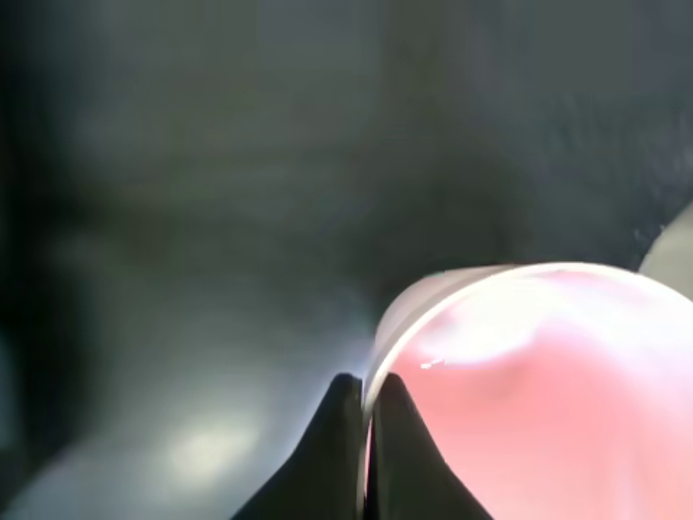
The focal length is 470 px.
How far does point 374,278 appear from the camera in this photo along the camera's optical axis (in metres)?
0.22

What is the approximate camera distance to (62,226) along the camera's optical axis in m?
0.21

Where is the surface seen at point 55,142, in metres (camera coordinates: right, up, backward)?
(-0.134, 0.054, -0.213)

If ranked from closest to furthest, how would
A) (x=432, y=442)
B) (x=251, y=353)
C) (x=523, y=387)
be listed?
(x=432, y=442) < (x=523, y=387) < (x=251, y=353)

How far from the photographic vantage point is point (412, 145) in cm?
21.9

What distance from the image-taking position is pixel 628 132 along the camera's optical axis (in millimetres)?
224

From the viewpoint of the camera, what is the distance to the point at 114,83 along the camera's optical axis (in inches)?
8.47

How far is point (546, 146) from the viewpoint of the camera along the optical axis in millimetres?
222

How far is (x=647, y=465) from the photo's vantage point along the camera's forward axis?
0.349 feet

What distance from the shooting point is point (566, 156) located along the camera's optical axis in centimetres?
22.2

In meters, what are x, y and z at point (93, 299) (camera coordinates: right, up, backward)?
(-0.116, -0.018, -0.212)

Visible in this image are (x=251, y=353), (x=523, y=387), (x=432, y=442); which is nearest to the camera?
(x=432, y=442)

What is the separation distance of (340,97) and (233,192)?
0.219 feet

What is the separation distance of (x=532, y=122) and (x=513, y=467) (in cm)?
15.9

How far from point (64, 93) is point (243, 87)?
0.08 m

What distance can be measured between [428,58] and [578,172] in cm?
8.9

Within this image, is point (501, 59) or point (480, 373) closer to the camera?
point (480, 373)

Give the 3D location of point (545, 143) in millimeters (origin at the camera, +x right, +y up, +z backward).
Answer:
(94, 55, -222)

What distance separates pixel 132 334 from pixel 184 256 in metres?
0.04

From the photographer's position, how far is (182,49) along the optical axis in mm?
216

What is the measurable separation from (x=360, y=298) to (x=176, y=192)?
9.7cm

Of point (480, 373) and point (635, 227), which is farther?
point (635, 227)

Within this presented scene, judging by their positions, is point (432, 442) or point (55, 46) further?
point (55, 46)
